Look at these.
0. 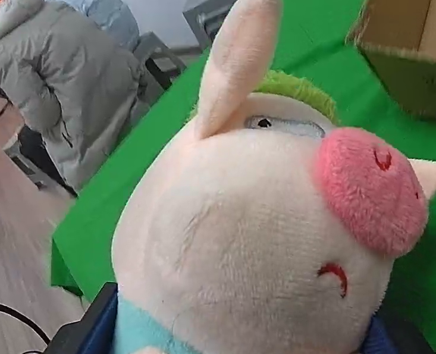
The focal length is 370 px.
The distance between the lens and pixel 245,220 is 8.2 cm.
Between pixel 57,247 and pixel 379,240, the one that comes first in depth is pixel 379,240.
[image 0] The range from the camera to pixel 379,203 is 8.5 cm.
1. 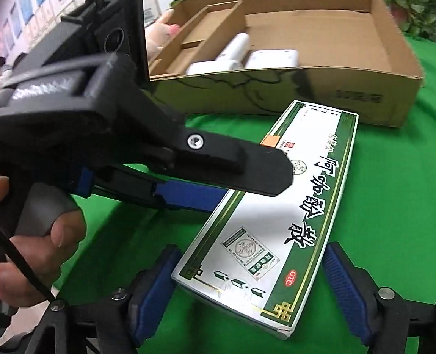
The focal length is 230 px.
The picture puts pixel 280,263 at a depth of 10.4 cm.
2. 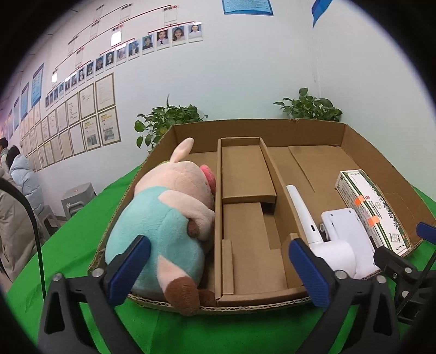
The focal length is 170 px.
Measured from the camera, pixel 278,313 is 13.3 cm away.
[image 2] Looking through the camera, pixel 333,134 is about 37.9 cm away.
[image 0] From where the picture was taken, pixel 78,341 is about 8.1 cm away.
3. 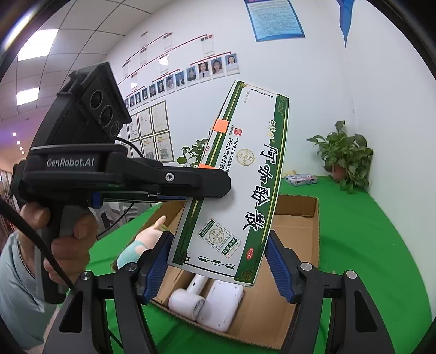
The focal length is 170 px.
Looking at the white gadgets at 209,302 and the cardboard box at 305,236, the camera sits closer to the white gadgets.
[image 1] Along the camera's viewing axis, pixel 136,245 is 16.2 cm out.
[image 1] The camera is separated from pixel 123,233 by 17.3 cm.
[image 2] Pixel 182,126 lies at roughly 38.1 cm from the camera.
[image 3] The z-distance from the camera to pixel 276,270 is 8.7 cm.
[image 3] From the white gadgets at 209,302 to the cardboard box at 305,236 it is 29.0 cm.
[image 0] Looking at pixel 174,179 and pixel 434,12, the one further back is pixel 434,12.
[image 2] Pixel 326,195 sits 24.6 cm from the camera.
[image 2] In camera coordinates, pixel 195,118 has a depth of 143.9 cm.
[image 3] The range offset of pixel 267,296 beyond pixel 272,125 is 13.1 cm.
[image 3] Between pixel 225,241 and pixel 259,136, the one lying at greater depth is pixel 259,136.
